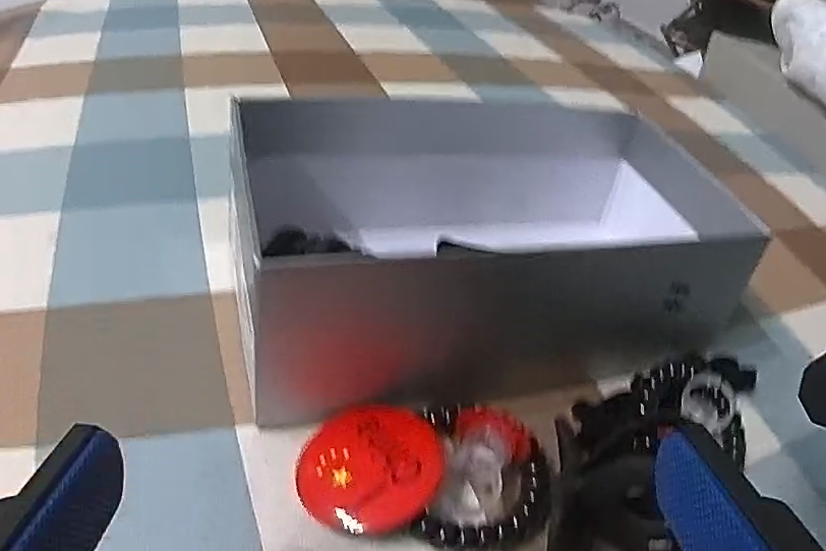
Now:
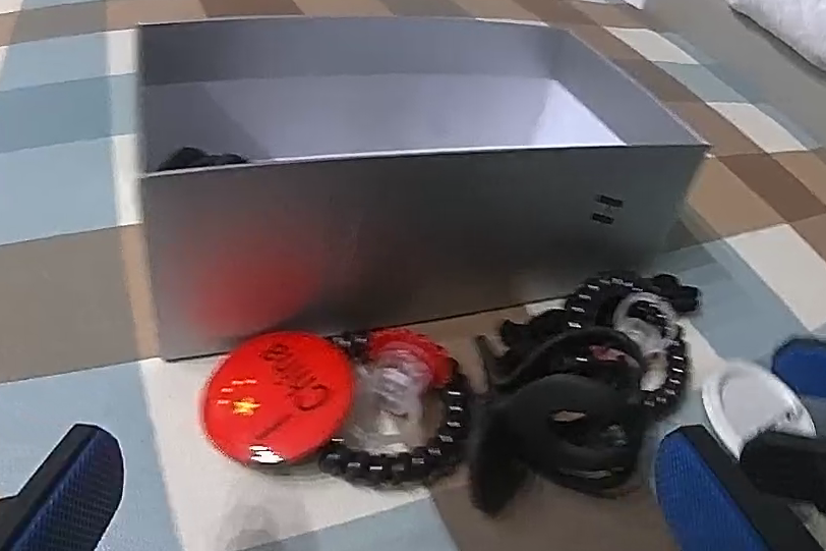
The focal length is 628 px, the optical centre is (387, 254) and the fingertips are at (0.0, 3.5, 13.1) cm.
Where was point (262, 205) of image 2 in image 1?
[365, 293]
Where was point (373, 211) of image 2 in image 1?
[467, 301]
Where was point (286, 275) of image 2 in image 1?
[381, 355]
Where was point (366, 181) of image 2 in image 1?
[463, 275]
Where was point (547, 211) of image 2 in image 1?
[623, 300]
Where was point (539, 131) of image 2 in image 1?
[610, 209]
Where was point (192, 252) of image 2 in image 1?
[295, 331]
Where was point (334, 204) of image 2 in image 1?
[431, 294]
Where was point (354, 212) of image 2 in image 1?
[450, 302]
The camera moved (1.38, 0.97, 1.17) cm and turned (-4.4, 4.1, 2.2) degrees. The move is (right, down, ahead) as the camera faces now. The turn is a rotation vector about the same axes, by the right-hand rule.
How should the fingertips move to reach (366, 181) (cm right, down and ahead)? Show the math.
Same point in image 1: (463, 275)
Lens distortion: small
Without the rotation = (463, 275) rotated by (4.4, -4.1, -2.2) degrees = (418, 225)
Disparity in x = 418 - 366 = 52 px
Pixels from centre = 418 - 387 = 31 px
Depth = (focal length * move right - pixels from centre * move ahead) / disparity = (628 * 1.38 - 31 * 1.17) / 52 = (866.64 - 36.27) / 52 = 830.37 / 52 = 16.0 cm
Right of the camera = (x - centre x) * depth / focal length = (366 - 387) * 16.0 / 628 = -0.5 cm
Down from the camera = (y - centre y) * depth / focal length = (181 - 254) * 16.0 / 628 = -1.9 cm
From the fingertips = (right, down, depth) - fingertips = (-0.5, -1.9, 16.0) - (0.0, 3.5, 13.1) = (-0.5, -5.4, 2.9) cm
Between the fingers? no
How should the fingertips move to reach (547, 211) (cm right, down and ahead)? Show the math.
Same point in image 1: (623, 300)
Lens distortion: too large to triangulate
Estimated depth: about 18.2 cm
Right of the camera: about 4.8 cm
Down from the camera: about -1.3 cm
From the fingertips = (right, down, depth) - fingertips = (4.8, -1.3, 18.2) - (0.0, 3.5, 13.1) = (4.8, -4.8, 5.1) cm
Between the fingers? no
